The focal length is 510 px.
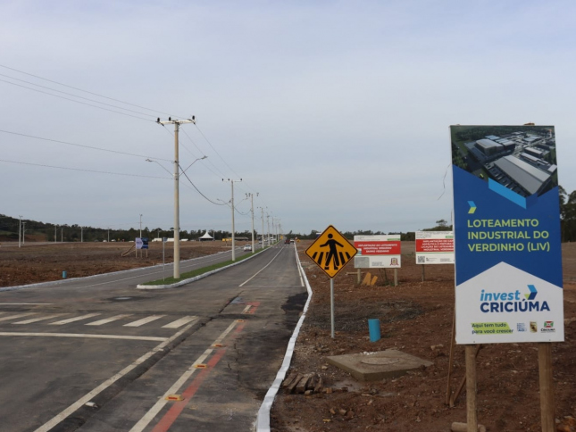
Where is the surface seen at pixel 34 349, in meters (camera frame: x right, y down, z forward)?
(-5.16, 2.72, 10.27)

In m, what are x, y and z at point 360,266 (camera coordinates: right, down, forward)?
(3.40, 2.38, 24.23)

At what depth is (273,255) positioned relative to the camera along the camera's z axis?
79468 millimetres

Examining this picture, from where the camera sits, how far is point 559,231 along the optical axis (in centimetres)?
480

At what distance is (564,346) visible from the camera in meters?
8.52

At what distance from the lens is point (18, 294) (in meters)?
22.7

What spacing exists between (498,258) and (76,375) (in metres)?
6.77

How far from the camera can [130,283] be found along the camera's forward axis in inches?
1169

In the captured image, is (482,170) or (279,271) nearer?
(482,170)

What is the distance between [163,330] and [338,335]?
4463 millimetres

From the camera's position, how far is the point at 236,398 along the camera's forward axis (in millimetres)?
7306

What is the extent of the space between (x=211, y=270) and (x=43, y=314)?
24312mm

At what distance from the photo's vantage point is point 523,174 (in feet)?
16.4

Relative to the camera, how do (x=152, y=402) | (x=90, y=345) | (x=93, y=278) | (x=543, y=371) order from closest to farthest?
1. (x=543, y=371)
2. (x=152, y=402)
3. (x=90, y=345)
4. (x=93, y=278)

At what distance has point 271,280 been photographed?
104ft

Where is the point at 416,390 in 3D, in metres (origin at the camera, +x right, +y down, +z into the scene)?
(1.78, 2.43, 7.16)

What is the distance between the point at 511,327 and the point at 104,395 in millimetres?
5454

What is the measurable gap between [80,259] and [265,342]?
190 ft

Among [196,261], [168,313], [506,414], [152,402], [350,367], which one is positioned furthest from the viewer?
[196,261]

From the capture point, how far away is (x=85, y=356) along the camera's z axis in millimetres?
9710

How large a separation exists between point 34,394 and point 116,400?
3.95 ft

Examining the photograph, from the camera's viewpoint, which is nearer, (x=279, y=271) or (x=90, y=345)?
(x=90, y=345)

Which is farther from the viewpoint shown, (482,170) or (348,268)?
(348,268)
